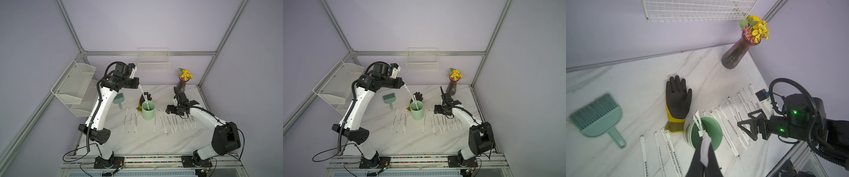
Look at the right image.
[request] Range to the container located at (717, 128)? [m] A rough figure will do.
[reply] Approximately 0.34 m
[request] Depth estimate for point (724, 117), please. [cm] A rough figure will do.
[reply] Approximately 51 cm
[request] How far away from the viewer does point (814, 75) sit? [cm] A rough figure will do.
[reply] Approximately 52 cm
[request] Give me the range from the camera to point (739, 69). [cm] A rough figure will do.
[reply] Approximately 65 cm
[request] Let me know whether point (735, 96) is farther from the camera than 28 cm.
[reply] Yes
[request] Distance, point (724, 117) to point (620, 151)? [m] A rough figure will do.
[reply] Approximately 0.43 m
